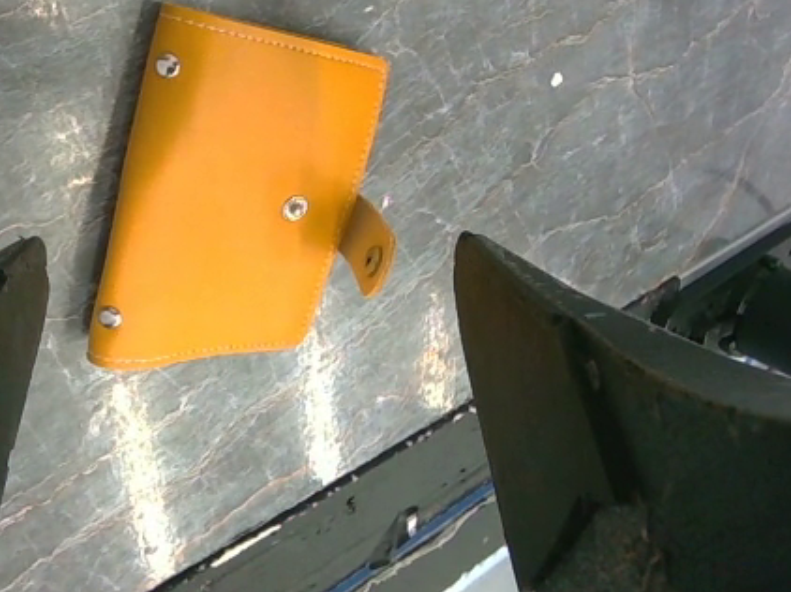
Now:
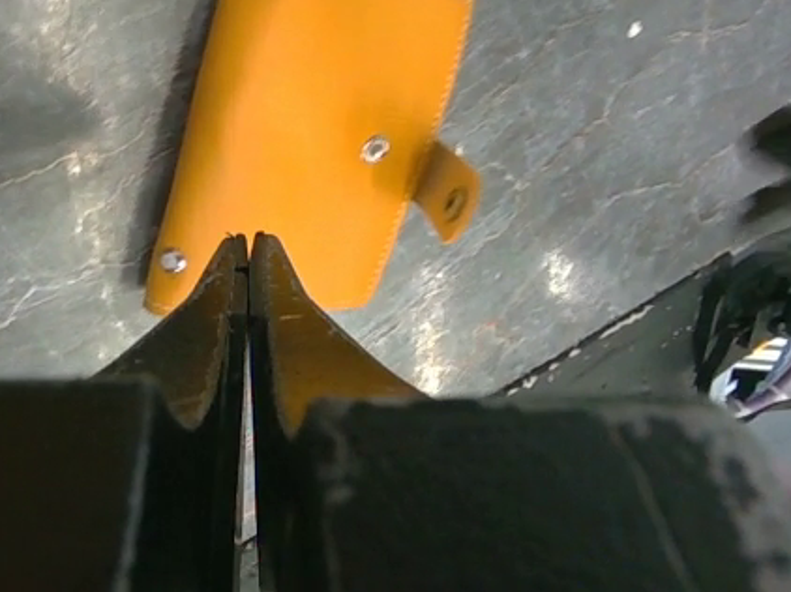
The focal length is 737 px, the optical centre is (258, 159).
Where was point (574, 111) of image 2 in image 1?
[500, 157]
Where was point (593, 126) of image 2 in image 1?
[521, 169]
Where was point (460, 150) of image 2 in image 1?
[386, 201]
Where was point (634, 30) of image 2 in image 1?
[556, 80]
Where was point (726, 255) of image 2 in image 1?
[673, 279]
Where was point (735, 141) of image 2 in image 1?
[673, 173]
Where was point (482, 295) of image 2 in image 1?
[420, 328]
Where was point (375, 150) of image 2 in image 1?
[296, 209]
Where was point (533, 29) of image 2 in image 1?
[453, 86]
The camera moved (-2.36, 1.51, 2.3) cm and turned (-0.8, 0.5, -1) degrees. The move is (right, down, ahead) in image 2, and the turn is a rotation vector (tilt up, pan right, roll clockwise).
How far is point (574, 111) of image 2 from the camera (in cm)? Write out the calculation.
Match in image 1: (500, 157)
Lens distortion: small
Corrected for the turn = (500, 157) rotated by (0.8, -0.5, 1) degrees = (493, 151)
Disparity in x = 493 − 574 = -81 px
Pixels from centre = 493 − 258 = 235 px
Depth = (focal length × move right − pixels from centre × move ahead) / disparity = (737 × (-2.36) − 235 × 2.3) / (-81) = (-1739.32 − 540.5) / (-81) = -2279.82 / (-81) = 28.1 cm
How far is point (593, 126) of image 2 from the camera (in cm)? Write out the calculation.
Match in image 1: (521, 169)
Lens distortion: small
Corrected for the turn = (521, 169) rotated by (0.8, -0.5, 1) degrees = (514, 163)
Disparity in x = 514 − 593 = -79 px
Pixels from centre = 514 − 258 = 256 px
Depth = (focal length × move right − pixels from centre × move ahead) / disparity = (737 × (-2.36) − 256 × 2.3) / (-79) = (-1739.32 − 588.8) / (-79) = -2328.12 / (-79) = 29.5 cm
